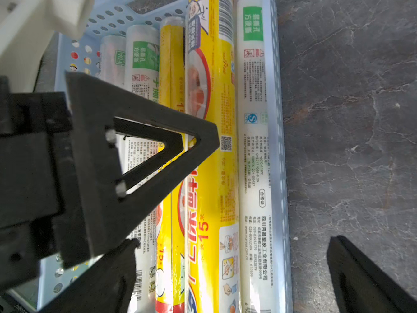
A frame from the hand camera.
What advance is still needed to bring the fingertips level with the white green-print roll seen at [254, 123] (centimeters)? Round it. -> 10 centimeters
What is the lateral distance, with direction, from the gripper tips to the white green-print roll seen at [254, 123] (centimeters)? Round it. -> right: 2 centimeters
